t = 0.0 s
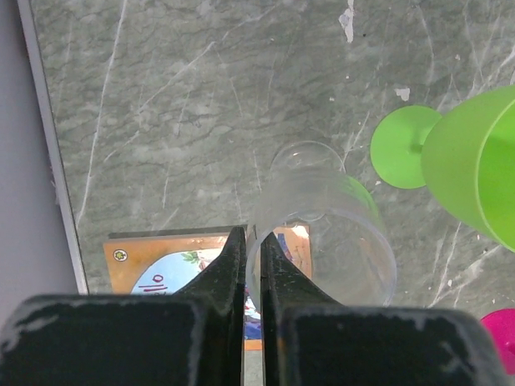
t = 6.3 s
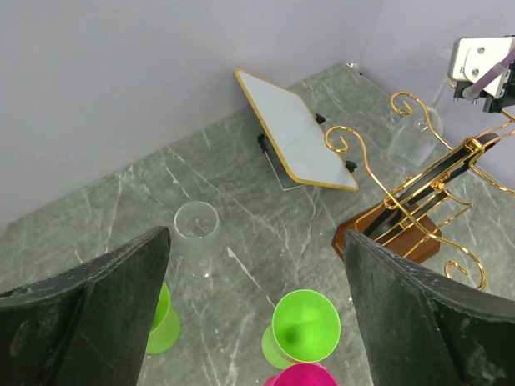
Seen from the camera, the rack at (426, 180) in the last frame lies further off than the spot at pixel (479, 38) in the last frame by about 8.2cm.
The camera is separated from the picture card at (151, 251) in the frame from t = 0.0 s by 31.7cm.
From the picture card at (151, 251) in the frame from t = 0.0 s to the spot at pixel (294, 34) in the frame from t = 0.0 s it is 23.9cm.
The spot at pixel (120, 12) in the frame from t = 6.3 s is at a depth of 45.3cm.
